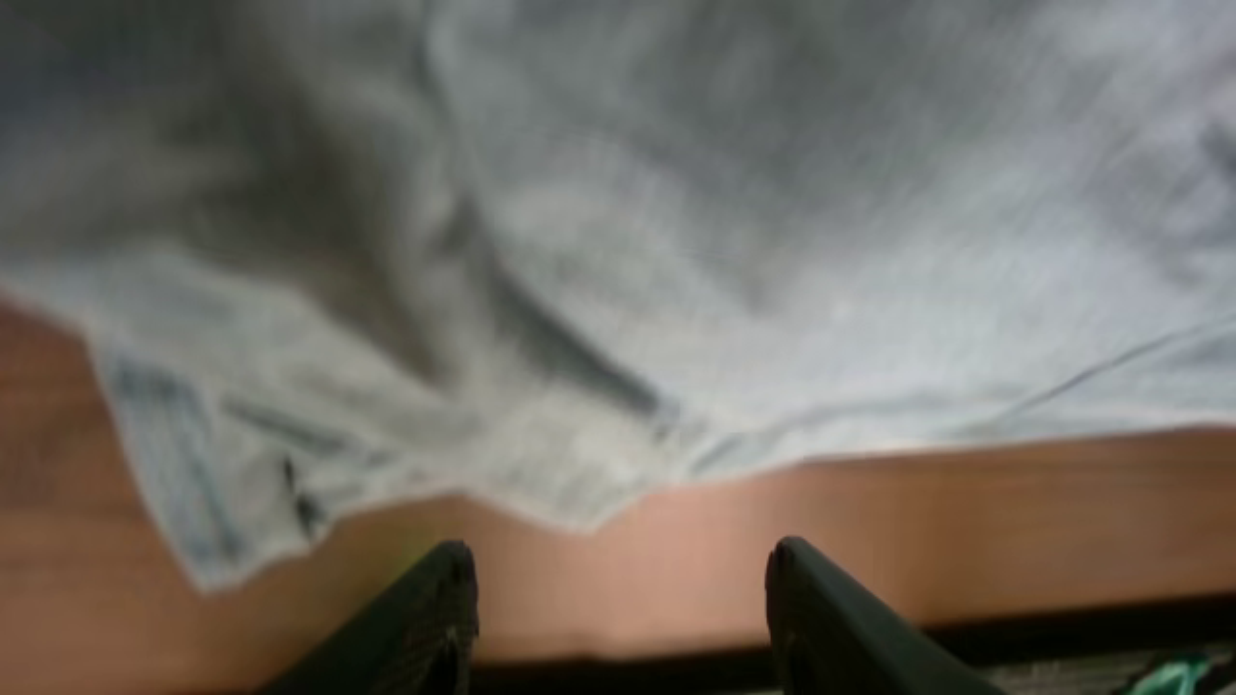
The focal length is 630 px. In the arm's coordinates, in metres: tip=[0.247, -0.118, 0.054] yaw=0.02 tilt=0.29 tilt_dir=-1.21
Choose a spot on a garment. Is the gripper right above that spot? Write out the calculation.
Garment: pixel (555, 257)
Where the gripper would land: (592, 318)
Error right in the picture ~ -0.007 m
Error up in the picture ~ 0.014 m
Picture right, in the arm's axes = (cos(yaw), sin(yaw)) = (cos(0.02), sin(0.02)) = (1.000, 0.020)
Picture up, in the arm's axes = (-sin(yaw), cos(yaw)) = (-0.020, 1.000)
Move = error right * picture right + error up * picture up = -0.007 * (1.000, 0.020) + 0.014 * (-0.020, 1.000) = (-0.007, 0.014) m
Target = tip + move = (0.247, -0.118) + (-0.007, 0.014) = (0.240, -0.104) m
Length of the move = sqrt((-0.007)**2 + 0.014**2) = 0.016 m
Lined up (within 0.02 m)? 0.016 < 0.02, so yes
